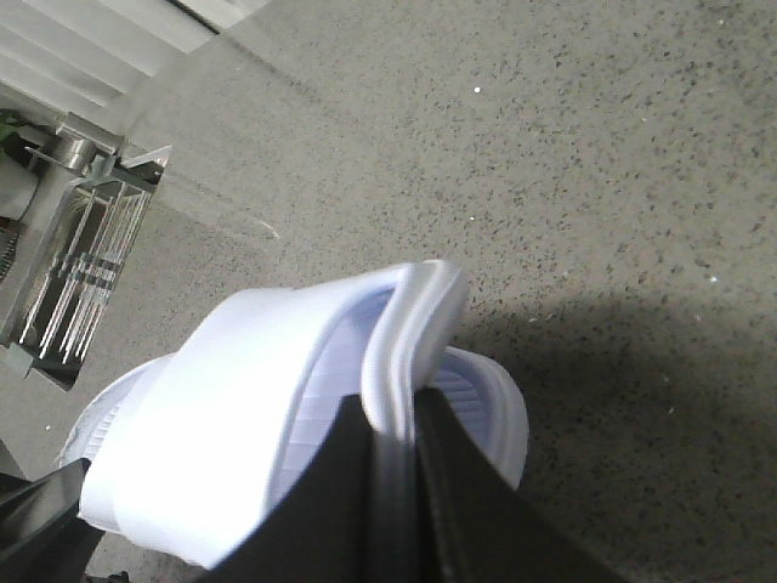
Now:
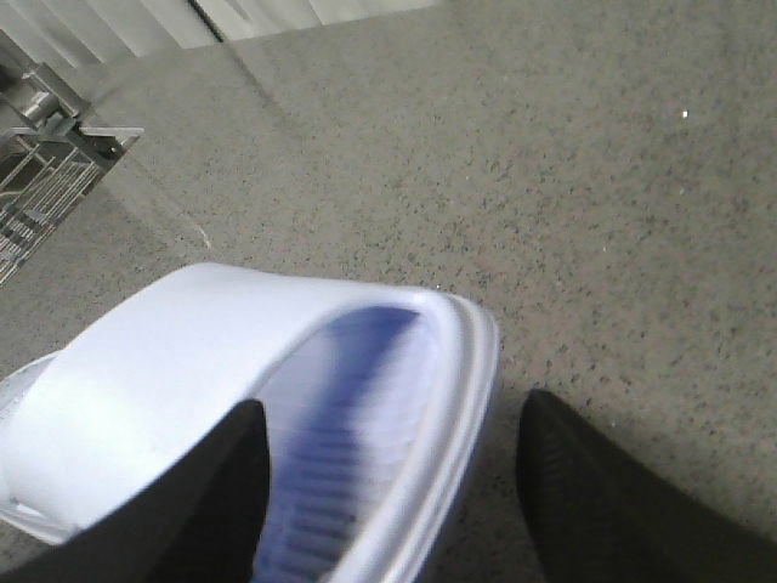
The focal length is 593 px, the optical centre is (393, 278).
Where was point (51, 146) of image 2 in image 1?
[105, 187]
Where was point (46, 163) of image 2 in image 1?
[107, 204]
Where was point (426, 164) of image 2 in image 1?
[433, 89]
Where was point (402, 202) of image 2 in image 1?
[417, 139]
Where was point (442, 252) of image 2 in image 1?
[469, 179]
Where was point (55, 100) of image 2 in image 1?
[91, 144]
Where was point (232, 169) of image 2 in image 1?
[254, 158]
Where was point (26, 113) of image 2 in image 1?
[70, 165]
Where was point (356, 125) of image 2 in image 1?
[356, 73]
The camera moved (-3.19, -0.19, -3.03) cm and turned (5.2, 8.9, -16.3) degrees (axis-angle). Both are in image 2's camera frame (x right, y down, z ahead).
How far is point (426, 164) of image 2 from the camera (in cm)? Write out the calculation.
Same point in image 1: (433, 89)
Lens distortion: small
With the camera's turn undone = (433, 89) rotated by (-5.2, -8.9, 16.3) degrees = (385, 152)
Parallax in x = 385 - 426 = -41 px
Pixels from centre = 385 - 393 = -8 px
Depth = (focal length * move right - pixels from centre * move ahead) / parallax = (593 * (-3.19) - (-8) * (-3.03)) / (-41) = (-1891.67 - 24.24) / (-41) = -1915.91 / (-41) = 46.7 cm
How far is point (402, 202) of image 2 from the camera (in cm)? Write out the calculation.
Same point in image 1: (417, 139)
Lens distortion: small
With the camera's turn undone = (417, 139) rotated by (-5.2, -8.9, 16.3) degrees = (356, 193)
Parallax in x = 356 - 402 = -46 px
Pixels from centre = 356 - 393 = -37 px
Depth = (focal length * move right - pixels from centre * move ahead) / parallax = (593 * (-3.19) - (-37) * (-3.03)) / (-46) = (-1891.67 - 112.11) / (-46) = -2003.78 / (-46) = 43.6 cm
